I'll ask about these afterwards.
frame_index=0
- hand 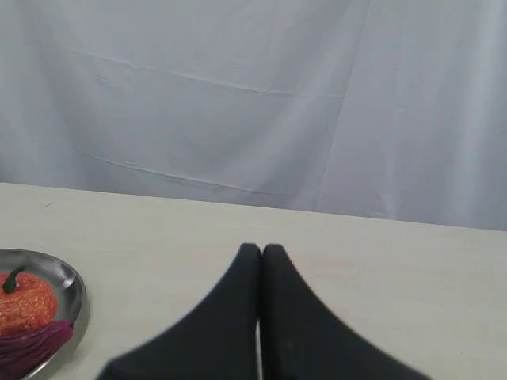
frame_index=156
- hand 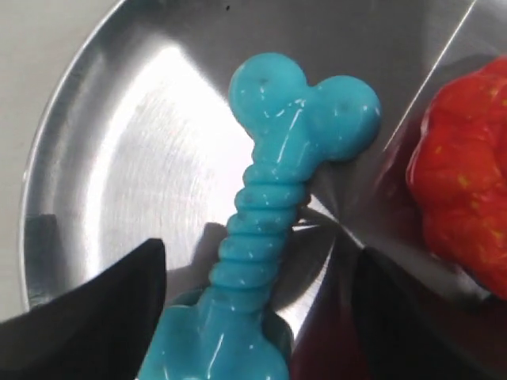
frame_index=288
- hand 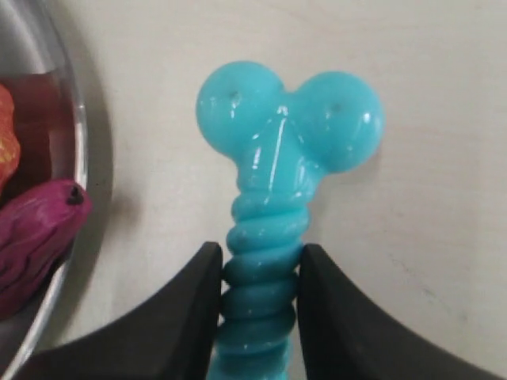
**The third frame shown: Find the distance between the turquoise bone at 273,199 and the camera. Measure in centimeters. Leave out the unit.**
11.4

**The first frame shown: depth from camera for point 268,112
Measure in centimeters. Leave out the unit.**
97.9

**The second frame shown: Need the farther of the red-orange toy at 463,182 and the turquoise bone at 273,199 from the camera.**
turquoise bone

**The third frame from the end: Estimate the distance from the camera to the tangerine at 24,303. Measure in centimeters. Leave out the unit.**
36.3

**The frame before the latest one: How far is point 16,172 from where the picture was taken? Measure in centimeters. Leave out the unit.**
18.0

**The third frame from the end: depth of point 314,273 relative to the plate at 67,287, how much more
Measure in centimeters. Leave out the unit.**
8.3

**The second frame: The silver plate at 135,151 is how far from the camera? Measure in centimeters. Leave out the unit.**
17.0

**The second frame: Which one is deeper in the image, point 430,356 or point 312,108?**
point 312,108

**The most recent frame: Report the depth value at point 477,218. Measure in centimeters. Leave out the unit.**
15.1

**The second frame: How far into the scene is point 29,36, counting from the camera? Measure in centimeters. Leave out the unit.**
18.5

